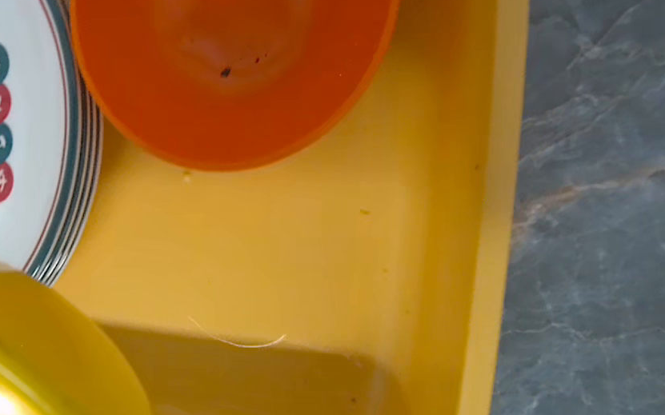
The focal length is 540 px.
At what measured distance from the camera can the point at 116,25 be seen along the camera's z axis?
0.622 feet

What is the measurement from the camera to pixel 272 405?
0.234 metres

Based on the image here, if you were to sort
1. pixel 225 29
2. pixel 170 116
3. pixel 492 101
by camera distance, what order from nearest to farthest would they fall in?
pixel 492 101 < pixel 170 116 < pixel 225 29

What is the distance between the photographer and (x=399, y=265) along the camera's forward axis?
0.764 feet

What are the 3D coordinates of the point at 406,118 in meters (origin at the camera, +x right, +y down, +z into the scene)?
(0.026, -0.033, 0.232)

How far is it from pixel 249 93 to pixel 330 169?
45 millimetres

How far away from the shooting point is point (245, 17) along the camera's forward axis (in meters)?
0.221

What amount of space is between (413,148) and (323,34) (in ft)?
0.184

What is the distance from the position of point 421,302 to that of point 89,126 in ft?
0.472

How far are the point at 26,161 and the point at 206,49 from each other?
0.090m

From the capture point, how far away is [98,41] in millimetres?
182

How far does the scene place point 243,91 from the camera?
219 mm

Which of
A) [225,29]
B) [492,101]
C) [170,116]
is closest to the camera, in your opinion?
[492,101]

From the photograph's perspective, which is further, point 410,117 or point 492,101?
point 410,117

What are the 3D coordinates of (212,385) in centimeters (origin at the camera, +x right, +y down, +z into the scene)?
(-5.4, 7.4, 23.5)

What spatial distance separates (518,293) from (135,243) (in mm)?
158

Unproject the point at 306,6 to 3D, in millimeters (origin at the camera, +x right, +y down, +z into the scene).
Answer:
(-12, -74, 215)

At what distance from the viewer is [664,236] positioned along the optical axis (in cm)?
23.7

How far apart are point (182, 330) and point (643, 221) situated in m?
0.182

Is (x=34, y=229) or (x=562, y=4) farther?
(x=562, y=4)

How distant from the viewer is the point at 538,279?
0.781 ft

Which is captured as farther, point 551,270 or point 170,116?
point 551,270

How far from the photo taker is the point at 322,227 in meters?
0.234
